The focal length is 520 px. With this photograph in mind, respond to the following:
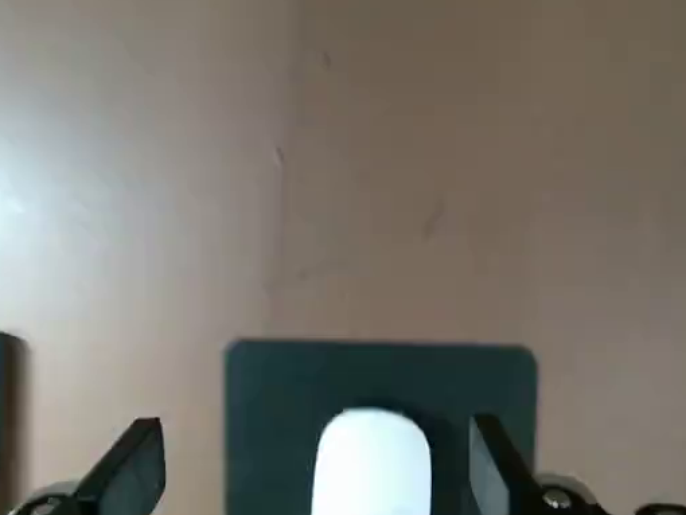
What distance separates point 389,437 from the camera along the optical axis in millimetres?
266

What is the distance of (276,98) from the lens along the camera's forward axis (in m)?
0.28

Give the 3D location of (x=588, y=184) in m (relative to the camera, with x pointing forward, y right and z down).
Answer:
(0.263, 0.126, -0.037)

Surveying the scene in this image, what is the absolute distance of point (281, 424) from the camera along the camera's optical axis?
11.55 inches

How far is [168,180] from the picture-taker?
28.6 cm

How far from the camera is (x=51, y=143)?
291 millimetres

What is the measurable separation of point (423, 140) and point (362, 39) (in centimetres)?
6.2

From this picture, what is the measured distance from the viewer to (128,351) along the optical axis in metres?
0.30

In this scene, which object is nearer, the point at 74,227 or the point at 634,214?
the point at 634,214

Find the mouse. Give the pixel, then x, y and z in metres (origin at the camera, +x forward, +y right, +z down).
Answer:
(371, 476), at (0.268, 0.015, 0.111)

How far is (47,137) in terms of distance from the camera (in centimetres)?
29.1

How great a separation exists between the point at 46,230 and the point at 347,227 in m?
0.17

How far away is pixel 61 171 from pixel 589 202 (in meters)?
0.29

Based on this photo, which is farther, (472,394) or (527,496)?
(472,394)

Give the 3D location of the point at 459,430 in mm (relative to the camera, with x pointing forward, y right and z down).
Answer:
(283, 63, 93)

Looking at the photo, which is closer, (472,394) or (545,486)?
(545,486)

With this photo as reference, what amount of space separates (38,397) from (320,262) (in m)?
0.18

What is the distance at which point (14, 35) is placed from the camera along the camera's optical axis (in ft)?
0.94
